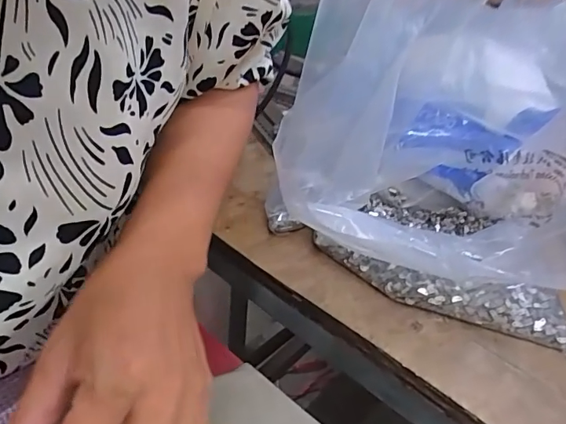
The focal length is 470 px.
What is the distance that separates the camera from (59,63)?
16.6 cm

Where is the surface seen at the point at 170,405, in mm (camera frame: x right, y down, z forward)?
(-45, 77, 181)

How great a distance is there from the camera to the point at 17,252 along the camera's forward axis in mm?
185

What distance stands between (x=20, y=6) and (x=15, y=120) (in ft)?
0.124

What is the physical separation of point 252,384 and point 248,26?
21.3 centimetres

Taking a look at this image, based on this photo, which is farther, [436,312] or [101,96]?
[436,312]

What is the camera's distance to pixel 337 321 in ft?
0.972

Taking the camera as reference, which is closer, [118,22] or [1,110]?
[1,110]

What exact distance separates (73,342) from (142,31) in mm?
135

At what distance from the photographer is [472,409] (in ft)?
0.848

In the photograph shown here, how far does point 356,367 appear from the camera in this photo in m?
0.328

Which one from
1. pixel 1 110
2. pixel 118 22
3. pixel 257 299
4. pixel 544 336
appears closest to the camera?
pixel 1 110

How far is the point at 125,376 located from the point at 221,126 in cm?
18.8

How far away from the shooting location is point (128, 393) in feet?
0.549

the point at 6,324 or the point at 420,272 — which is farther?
the point at 420,272

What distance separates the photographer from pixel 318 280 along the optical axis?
1.068 feet

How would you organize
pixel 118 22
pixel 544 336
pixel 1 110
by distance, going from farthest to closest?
pixel 544 336
pixel 118 22
pixel 1 110

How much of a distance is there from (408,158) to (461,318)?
0.116m

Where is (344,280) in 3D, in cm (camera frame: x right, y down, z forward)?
(4.2, 4.8, 32.7)

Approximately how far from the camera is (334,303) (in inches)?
12.07

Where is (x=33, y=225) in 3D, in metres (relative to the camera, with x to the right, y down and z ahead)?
(-0.102, 0.006, 0.183)

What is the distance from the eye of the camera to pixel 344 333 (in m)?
0.297
